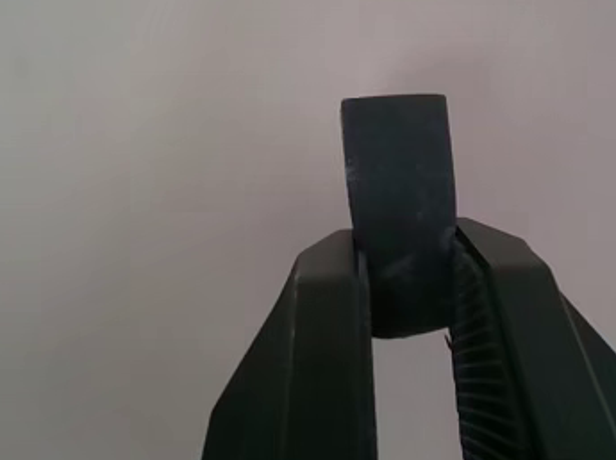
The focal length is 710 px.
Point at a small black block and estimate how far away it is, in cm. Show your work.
Position in the image: (399, 202)
Edges: (392, 94), (414, 334)
Size in the image = sqrt((414 - 392)^2 + (334 - 94)^2) = 241 px
Real size: about 3.1 cm
Depth = focal length * real size / size in the image = 710 * 3.1 / 241 = 9.1 cm
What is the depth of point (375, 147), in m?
0.091
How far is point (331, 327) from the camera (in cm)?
7.1
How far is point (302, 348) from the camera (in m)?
0.069
